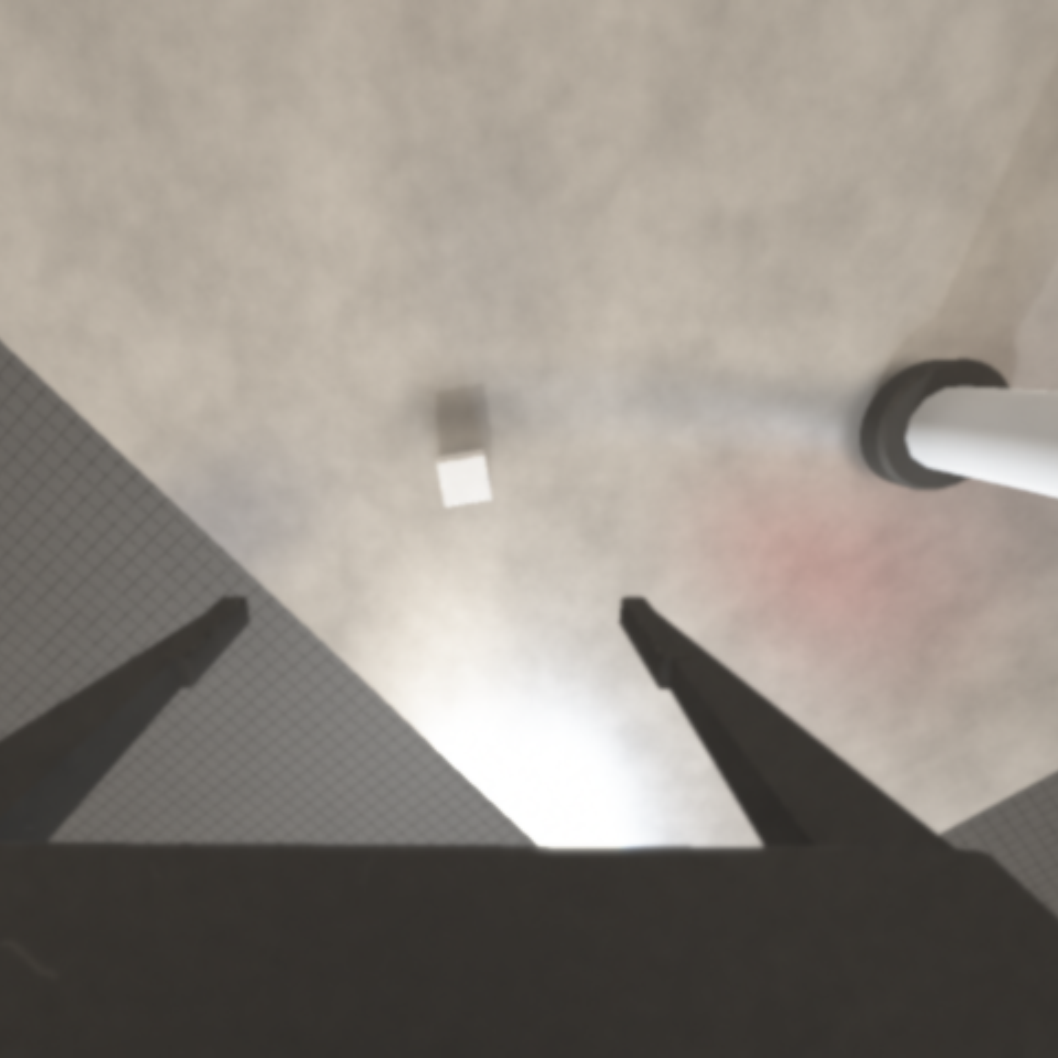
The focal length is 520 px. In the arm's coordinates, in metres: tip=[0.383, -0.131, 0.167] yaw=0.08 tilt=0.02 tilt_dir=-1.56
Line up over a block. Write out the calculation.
Block: pixel (463, 477)
Going straight down, the gripper lands at: (455, 465)
Error right in the picture ~ 0.006 m
Error up in the picture ~ -0.009 m
Picture right, in the arm's axes = (cos(yaw), sin(yaw)) = (cos(0.08), sin(0.08)) = (0.997, 0.080)
Picture up, in the arm's axes = (-sin(yaw), cos(yaw)) = (-0.080, 0.997)
Move = error right * picture right + error up * picture up = 0.006 * (0.997, 0.080) + (-0.009) * (-0.080, 0.997) = (0.007, -0.008) m
Goal = tip + move = (0.383, -0.131) + (0.007, -0.008) = (0.390, -0.139) m
Length of the move = sqrt(0.007**2 + (-0.008)**2) = 0.011 m
Lined up before the move (within 0.02 m)? 0.011 < 0.02, so yes
